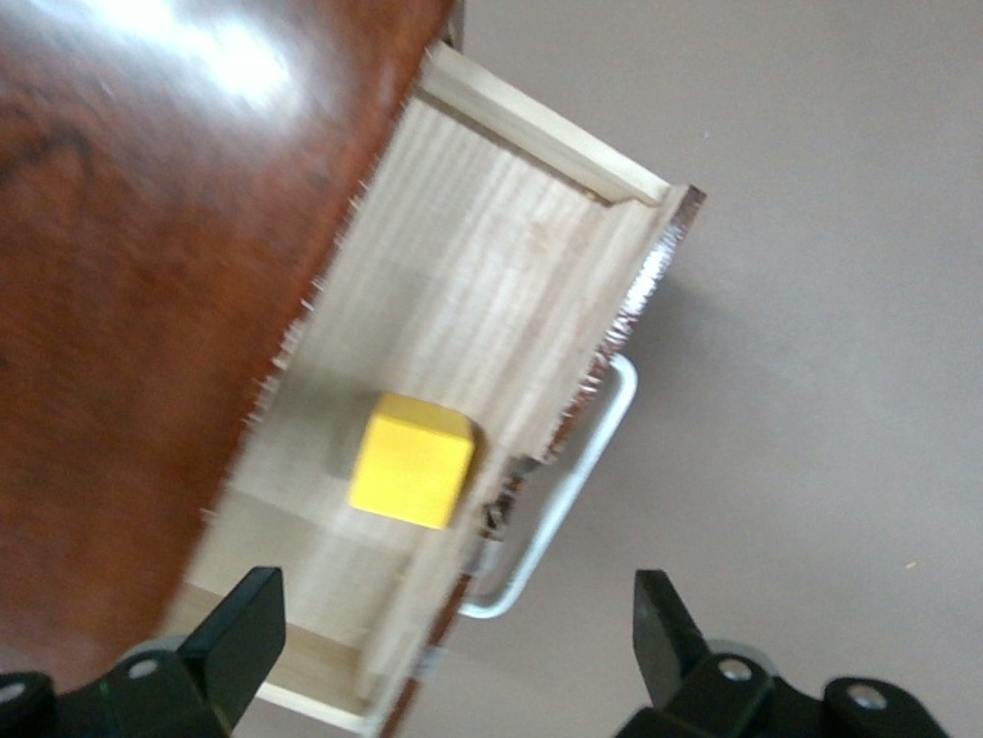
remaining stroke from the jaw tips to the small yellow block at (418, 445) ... 0.122 m
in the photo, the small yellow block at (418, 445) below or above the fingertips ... Above
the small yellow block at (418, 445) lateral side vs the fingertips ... Left
